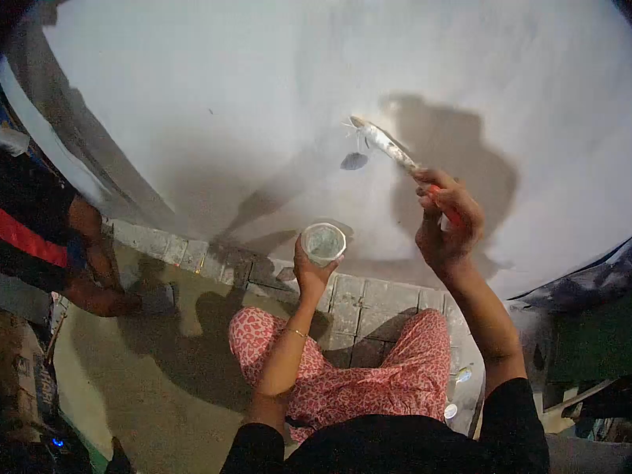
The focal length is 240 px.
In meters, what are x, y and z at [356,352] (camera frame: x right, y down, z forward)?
(0.139, 0.404, 0.772)

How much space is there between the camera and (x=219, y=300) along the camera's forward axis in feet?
2.835

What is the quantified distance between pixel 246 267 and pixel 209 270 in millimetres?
164

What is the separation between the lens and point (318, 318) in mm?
845

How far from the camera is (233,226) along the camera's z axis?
2.536 feet

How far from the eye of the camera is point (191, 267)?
3.010ft

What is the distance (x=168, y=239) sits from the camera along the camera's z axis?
981 mm

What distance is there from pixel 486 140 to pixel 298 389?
549 mm

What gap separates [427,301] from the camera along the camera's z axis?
0.834 meters

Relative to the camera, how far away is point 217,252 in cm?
96.9

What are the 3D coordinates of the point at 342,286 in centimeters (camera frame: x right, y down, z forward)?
(9.6, 18.3, 88.0)

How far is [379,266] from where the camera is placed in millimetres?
883

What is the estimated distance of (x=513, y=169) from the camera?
291mm

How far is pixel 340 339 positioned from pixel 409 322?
24.6 centimetres

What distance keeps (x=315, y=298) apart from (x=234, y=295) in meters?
0.528

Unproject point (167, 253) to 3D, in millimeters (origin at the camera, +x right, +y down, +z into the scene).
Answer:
(-663, 73, 938)
